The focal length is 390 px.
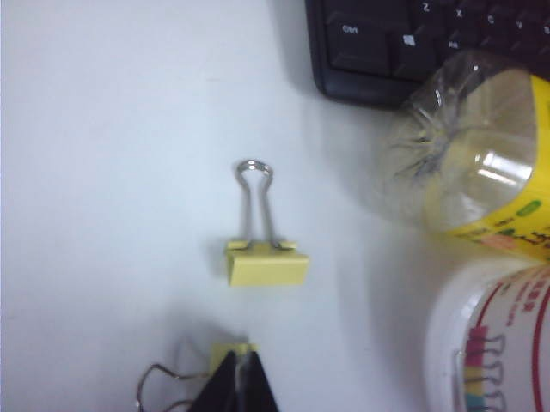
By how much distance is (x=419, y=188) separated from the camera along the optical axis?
15.2 cm

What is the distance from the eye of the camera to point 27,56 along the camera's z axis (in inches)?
5.43

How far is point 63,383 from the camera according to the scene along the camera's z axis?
110 mm

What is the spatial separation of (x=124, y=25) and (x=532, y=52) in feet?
0.619

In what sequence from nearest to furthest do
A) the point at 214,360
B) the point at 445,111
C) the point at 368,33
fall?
1. the point at 214,360
2. the point at 445,111
3. the point at 368,33

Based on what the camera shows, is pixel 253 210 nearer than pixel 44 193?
No

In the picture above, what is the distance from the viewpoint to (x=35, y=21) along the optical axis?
143 millimetres

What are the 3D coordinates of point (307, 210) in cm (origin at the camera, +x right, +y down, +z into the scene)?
(1.0, 0.1, 15.3)

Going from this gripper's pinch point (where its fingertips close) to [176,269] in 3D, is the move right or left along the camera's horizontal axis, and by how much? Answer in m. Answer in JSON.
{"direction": "left", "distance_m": 0.026}

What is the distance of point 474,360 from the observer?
133mm

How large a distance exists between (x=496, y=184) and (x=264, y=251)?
0.079 meters

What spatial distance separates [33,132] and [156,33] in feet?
0.204

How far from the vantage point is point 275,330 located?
133 millimetres

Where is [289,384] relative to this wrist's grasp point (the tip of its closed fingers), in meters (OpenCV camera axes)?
(0.011, 0.021, 0.034)

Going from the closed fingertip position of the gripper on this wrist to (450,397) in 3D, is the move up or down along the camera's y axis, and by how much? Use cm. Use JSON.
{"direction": "down", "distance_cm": 3.0}

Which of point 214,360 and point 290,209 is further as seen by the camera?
point 290,209

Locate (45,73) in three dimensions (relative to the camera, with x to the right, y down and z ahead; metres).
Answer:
(-0.083, -0.047, 0.138)

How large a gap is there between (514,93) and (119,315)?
145 millimetres

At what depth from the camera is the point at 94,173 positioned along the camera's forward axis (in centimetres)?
13.2

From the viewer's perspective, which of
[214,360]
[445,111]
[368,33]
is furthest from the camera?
[368,33]

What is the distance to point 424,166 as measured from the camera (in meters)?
0.148

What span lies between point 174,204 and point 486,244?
0.124m

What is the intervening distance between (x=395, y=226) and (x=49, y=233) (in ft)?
0.416

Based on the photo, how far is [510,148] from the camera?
0.125 m

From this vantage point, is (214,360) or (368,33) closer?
(214,360)

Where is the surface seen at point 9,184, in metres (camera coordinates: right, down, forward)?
(-0.085, -0.007, 0.122)

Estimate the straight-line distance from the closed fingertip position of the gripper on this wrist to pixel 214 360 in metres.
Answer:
0.031
